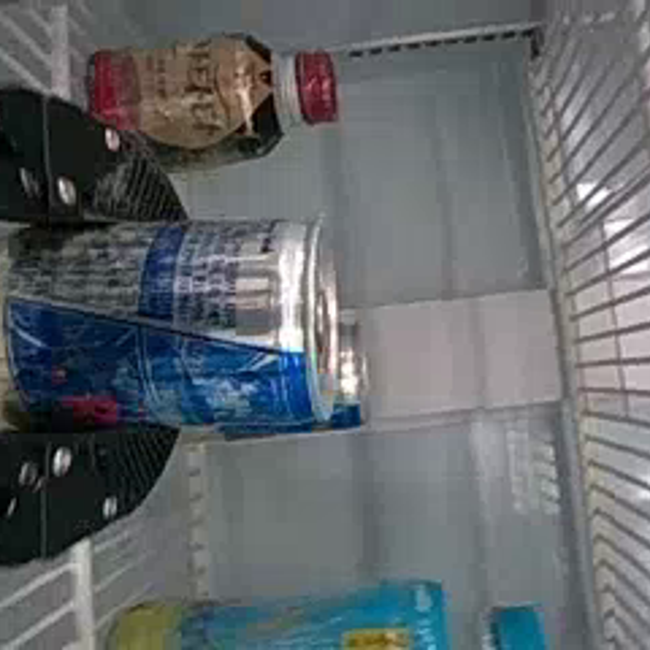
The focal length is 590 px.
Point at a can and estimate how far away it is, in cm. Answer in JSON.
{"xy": [171, 331], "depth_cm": 13.0}
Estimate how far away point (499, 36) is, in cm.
43.4
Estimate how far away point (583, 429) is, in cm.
41.1
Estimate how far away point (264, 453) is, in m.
0.452
